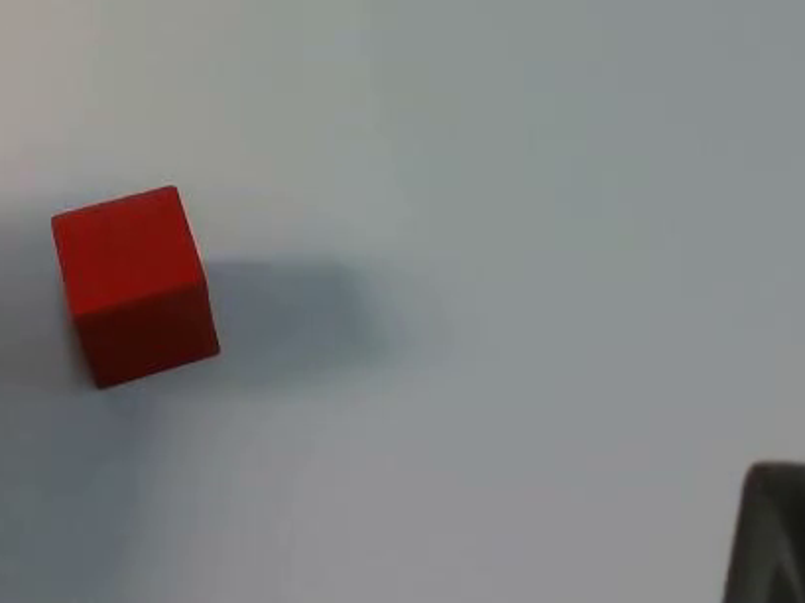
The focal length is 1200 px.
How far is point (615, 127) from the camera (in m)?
0.546
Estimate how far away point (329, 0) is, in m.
0.614
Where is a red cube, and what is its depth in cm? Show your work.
Location: (132, 270)
Endpoints: (113, 202), (157, 372)
Size in pixels = sqrt((157 - 113)**2 + (372 - 202)**2) = 176 px
Real size ~ 6.7 cm
Distance = focal length * real size / size in pixels = 1200 * 6.7 / 176 = 45.7 cm
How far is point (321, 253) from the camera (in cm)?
50.3
